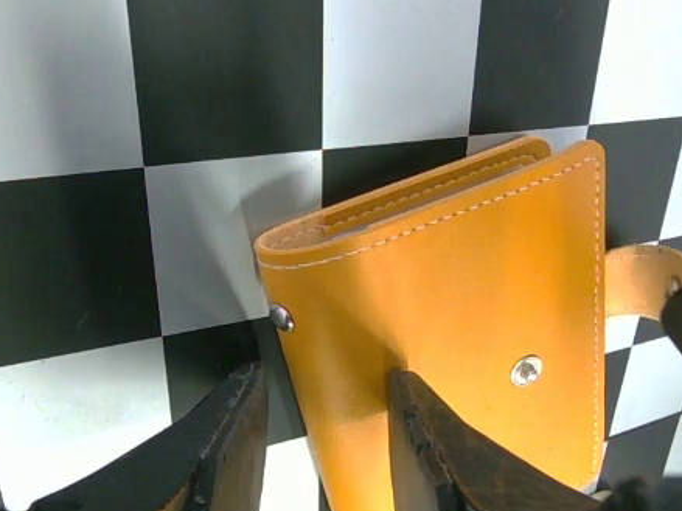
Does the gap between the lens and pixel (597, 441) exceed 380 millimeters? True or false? False.
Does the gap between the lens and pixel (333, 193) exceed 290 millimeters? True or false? False.
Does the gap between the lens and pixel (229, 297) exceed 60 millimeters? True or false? True.
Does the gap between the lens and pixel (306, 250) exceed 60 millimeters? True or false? True.
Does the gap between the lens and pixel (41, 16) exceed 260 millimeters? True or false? False.
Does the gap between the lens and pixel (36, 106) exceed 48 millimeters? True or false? True.
